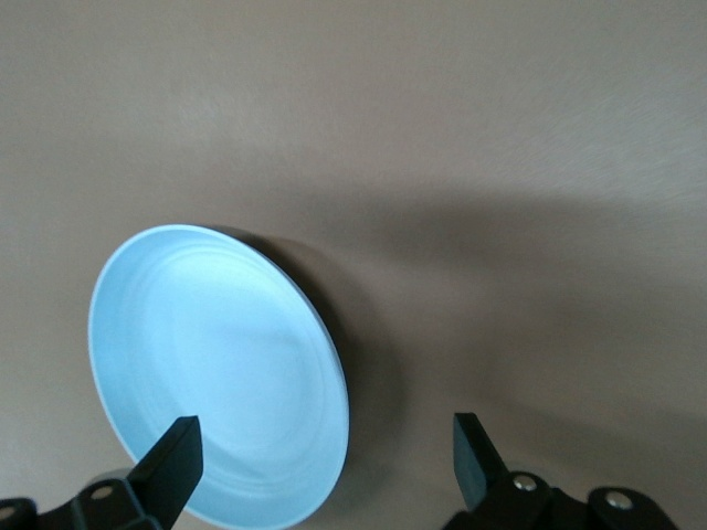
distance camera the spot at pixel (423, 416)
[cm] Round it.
~24 centimetres
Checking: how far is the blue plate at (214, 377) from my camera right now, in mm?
~290 millimetres
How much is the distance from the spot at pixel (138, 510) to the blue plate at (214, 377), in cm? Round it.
~20 centimetres
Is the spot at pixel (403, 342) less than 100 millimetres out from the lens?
No
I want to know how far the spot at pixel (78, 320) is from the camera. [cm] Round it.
~35 centimetres
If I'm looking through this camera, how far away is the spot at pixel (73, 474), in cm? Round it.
~38 centimetres
